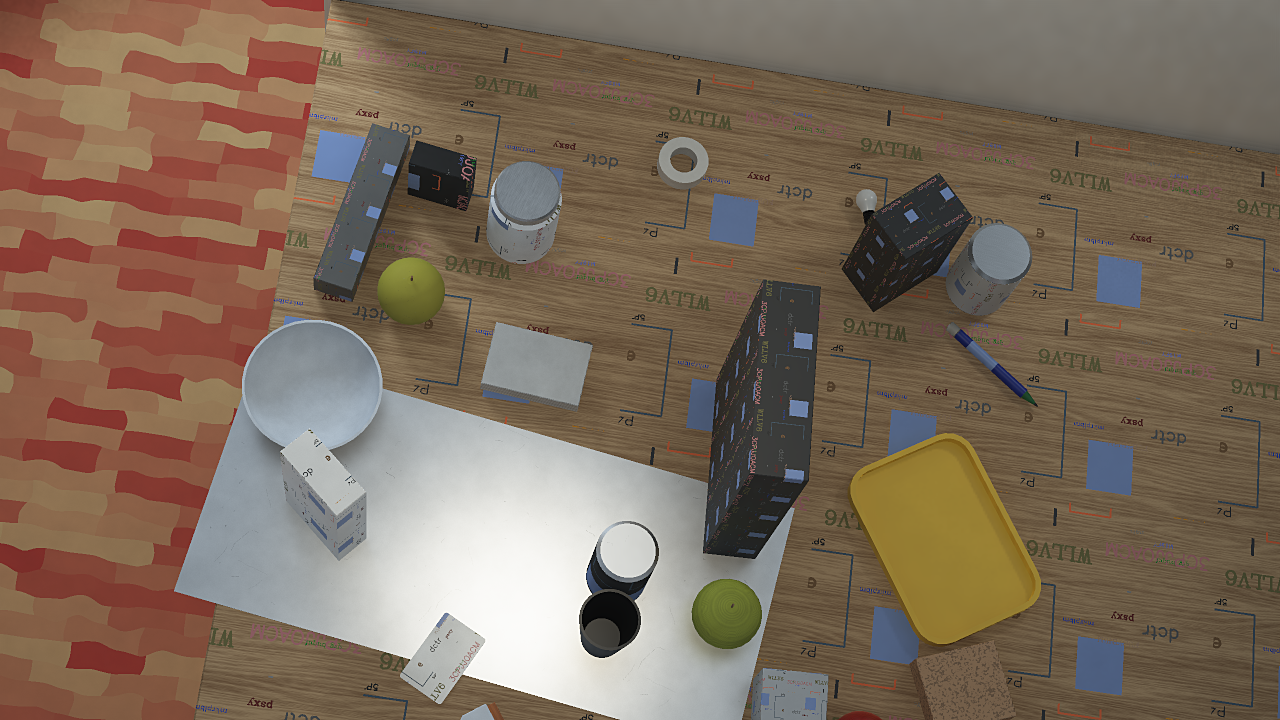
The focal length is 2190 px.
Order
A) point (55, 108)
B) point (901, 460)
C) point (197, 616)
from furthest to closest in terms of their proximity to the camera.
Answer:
point (55, 108)
point (197, 616)
point (901, 460)

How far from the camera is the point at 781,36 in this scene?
2.549 meters

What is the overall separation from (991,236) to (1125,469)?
312 millimetres

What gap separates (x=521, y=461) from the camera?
2429 mm

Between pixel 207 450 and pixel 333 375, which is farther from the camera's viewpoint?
pixel 207 450

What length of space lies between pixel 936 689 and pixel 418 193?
80.3cm

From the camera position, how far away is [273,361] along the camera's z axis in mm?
2417

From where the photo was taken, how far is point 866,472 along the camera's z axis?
2.460m

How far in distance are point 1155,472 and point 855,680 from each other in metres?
0.435

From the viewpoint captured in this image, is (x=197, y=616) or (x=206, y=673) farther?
(x=197, y=616)

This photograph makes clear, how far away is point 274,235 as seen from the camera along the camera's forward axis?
3.267 m

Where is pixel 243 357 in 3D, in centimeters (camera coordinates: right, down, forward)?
(-57.8, -0.4, 320.0)

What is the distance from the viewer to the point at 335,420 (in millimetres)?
2415

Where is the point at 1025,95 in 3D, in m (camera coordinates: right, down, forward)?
(0.459, -0.315, 2.612)

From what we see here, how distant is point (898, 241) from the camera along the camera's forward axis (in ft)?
7.828

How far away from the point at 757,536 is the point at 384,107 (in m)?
0.675

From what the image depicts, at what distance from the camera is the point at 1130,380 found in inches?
100.25

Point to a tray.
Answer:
(944, 539)
